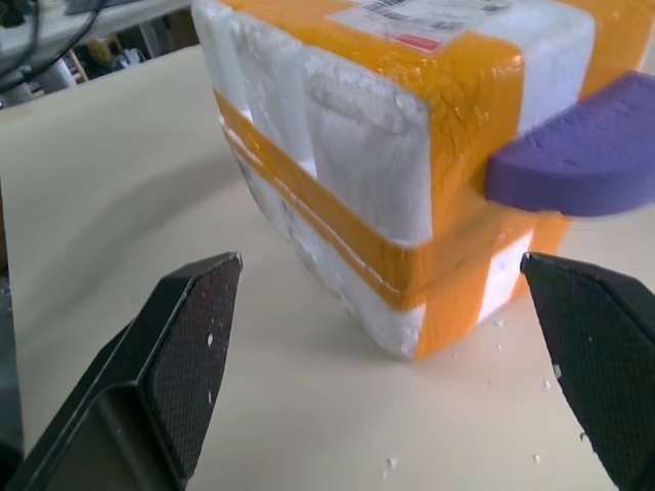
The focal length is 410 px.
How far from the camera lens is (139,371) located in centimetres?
5.8

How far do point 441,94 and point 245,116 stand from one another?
0.188 meters

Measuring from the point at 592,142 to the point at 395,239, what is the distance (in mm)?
76

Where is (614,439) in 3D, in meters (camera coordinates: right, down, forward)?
(0.050, 0.034, 0.070)

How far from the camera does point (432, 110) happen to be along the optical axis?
116 mm

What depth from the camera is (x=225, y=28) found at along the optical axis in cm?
23.1

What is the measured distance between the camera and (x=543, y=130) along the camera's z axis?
0.142m

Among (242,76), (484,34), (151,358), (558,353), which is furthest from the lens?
(242,76)

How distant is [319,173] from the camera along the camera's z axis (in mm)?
209

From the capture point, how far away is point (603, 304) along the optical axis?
7.3cm

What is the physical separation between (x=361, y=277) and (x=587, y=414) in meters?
0.148

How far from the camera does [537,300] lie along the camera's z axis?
0.098 m

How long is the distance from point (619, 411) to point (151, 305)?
0.271 ft

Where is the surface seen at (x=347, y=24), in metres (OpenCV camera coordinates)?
(0.010, -0.091, 0.166)

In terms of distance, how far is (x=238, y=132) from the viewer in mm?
306

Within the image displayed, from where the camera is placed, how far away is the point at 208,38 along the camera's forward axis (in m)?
0.263

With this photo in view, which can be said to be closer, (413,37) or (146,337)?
(146,337)

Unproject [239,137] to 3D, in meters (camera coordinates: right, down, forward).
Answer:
(-0.065, -0.083, 0.314)

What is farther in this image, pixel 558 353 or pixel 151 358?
pixel 558 353

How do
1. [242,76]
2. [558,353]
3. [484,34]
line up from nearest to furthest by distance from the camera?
[558,353] < [484,34] < [242,76]

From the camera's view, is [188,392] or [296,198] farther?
[296,198]

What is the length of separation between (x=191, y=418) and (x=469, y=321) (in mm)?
222

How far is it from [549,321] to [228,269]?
0.243 feet
